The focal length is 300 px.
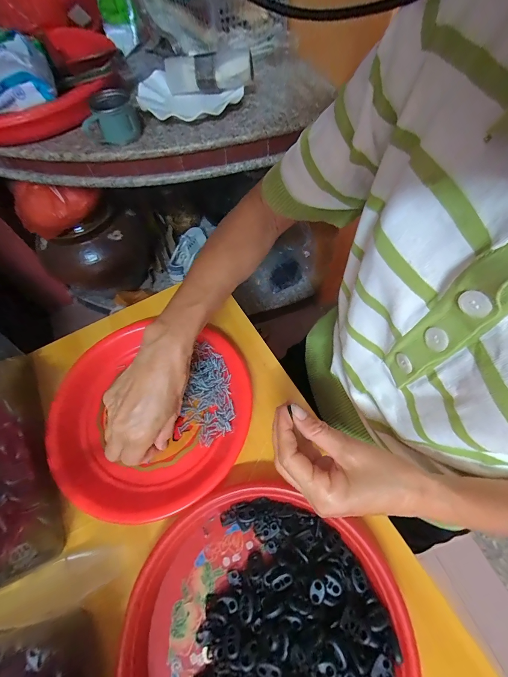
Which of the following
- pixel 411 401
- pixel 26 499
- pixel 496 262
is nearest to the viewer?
pixel 496 262

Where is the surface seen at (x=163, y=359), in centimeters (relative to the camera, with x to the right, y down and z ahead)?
(-8.4, 1.9, 27.6)

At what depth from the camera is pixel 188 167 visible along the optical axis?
0.50 m

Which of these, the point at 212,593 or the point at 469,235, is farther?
the point at 212,593

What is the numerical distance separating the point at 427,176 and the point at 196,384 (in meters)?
0.30

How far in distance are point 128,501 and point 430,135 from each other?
0.40 metres

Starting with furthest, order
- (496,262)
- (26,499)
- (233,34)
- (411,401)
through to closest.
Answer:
(233,34), (26,499), (411,401), (496,262)

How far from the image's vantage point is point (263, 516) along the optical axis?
0.30m

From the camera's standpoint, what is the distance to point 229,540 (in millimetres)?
298

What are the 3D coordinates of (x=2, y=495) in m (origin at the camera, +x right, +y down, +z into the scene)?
(-0.241, 0.150, 0.283)

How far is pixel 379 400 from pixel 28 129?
0.62 meters

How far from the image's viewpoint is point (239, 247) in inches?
12.90

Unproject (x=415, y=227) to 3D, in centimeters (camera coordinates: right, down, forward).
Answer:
(10.9, -7.5, 20.1)

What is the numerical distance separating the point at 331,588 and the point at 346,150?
38.0 centimetres

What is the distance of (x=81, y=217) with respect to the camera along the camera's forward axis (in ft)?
2.45

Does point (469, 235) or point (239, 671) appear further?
point (239, 671)

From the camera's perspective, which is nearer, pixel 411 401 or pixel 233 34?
pixel 411 401

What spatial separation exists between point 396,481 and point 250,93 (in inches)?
24.65

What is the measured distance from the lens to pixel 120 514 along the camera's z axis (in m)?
0.29

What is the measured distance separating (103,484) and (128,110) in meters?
0.53

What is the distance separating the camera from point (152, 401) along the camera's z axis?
27.2 centimetres

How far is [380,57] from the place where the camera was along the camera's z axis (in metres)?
0.21

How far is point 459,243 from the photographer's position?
0.18 metres
